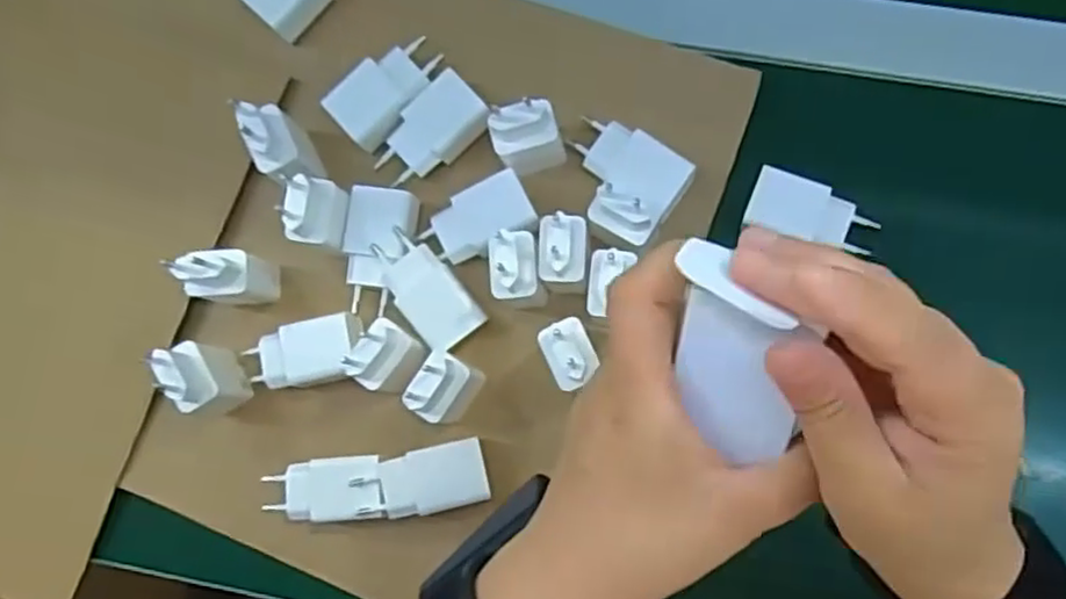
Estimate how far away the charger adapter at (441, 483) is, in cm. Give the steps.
Opposite edges: (381, 493), (486, 468)
Actual size ≈ 6.6 cm
Size in the image = √((486 − 381)² + (493 − 468)²) = 108 px
Focal length ≈ 770 px
Depth = focal length × actual size ÷ size in the image = 770 × 6.6 ÷ 108 = 47.1 cm
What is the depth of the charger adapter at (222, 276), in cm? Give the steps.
Opposite edges: (168, 273), (280, 276)
Actual size ≈ 6.9 cm
Size in the image = √((280 − 168)² + (276 − 273)²) = 112 px
Depth = focal length × actual size ÷ size in the image = 770 × 6.9 ÷ 112 = 47.4 cm
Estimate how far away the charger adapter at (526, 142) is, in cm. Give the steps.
Opposite edges: (515, 102), (537, 173)
Actual size ≈ 4.5 cm
Size in the image = √((537 − 515)² + (173 − 102)²) = 74 px
Depth = focal length × actual size ÷ size in the image = 770 × 4.5 ÷ 74 = 46.8 cm
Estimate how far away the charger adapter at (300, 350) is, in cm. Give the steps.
Opposite edges: (254, 350), (359, 330)
Actual size ≈ 6.8 cm
Size in the image = √((359 − 254)² + (350 − 330)²) = 107 px
Depth = focal length × actual size ÷ size in the image = 770 × 6.8 ÷ 107 = 48.9 cm
